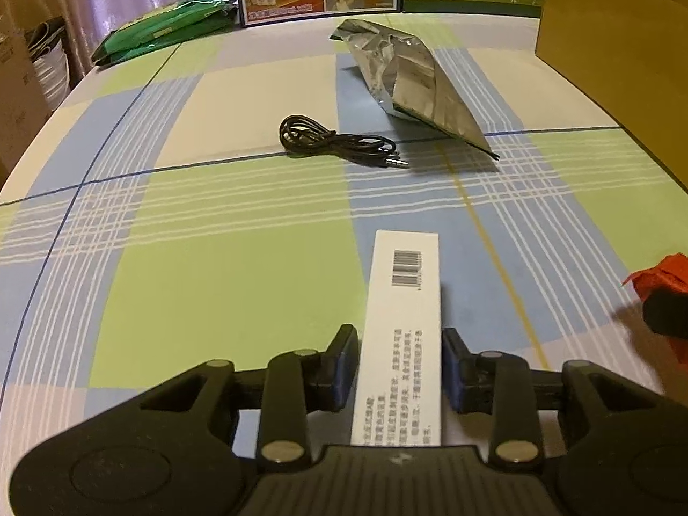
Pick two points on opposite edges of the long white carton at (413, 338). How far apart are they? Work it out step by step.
Physical span ≈ 2.6 cm
Opposite edges: (362, 338), (441, 339)
Span in pixels = √((441 − 362)² + (339 − 338)²) = 79 px
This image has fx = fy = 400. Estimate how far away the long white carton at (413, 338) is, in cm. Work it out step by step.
Depth = focal length × physical span ÷ span in pixels = 400 × 2.6 ÷ 79 = 13.2 cm
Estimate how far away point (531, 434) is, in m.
0.065
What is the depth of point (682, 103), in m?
0.240
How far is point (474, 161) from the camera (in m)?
0.271
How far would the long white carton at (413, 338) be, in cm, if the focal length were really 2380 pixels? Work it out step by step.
Depth = focal length × physical span ÷ span in pixels = 2380 × 2.6 ÷ 79 = 78.3 cm
